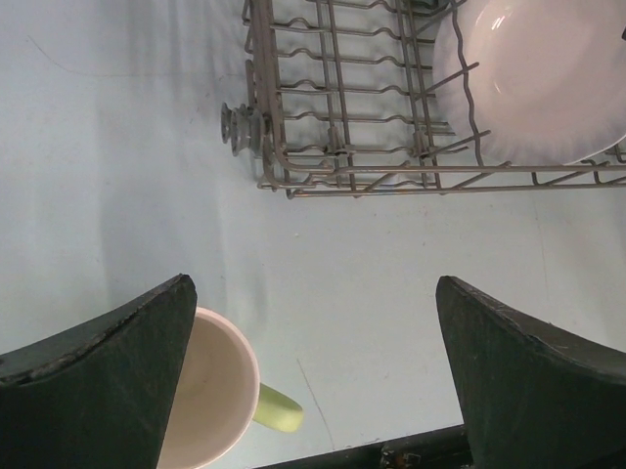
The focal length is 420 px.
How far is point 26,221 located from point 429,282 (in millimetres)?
318

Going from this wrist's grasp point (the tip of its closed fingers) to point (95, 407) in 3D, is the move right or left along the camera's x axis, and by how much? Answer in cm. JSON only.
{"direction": "left", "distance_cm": 4.4}

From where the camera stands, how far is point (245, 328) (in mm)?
322

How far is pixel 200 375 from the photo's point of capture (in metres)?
0.28

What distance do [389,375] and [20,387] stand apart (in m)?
0.32

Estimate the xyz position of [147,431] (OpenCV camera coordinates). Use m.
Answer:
(-0.043, 0.051, 0.109)

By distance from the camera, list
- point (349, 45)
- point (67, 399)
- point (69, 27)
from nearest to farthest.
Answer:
point (67, 399), point (69, 27), point (349, 45)

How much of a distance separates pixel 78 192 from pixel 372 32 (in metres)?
0.29

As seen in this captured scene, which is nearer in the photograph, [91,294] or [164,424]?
[164,424]

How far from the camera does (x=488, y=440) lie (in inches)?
4.08

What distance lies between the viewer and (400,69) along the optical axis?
0.40 meters

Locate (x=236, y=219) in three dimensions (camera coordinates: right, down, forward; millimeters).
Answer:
(-60, -12, 333)

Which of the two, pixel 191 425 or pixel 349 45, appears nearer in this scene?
pixel 191 425

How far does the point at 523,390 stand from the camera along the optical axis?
0.278 feet

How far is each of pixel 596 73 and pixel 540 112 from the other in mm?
43

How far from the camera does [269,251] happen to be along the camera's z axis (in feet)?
1.10

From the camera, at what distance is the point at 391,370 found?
0.35m

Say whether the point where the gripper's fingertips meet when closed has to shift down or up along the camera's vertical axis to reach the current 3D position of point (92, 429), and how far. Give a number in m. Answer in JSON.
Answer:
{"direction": "down", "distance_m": 0.021}

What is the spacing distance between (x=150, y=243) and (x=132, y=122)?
94mm

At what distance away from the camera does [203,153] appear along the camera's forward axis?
33.4 cm

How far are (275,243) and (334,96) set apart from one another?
0.472ft

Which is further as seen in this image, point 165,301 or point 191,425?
point 191,425

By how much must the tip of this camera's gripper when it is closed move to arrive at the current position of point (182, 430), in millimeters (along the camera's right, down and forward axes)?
(-72, 91, 83)

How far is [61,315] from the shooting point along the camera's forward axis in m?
0.29

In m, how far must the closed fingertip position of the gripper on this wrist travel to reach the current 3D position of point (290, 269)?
0.19

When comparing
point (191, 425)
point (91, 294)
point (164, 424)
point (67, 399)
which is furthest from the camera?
point (91, 294)

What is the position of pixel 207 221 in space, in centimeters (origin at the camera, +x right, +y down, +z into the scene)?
(-8.1, -1.0, 32.6)
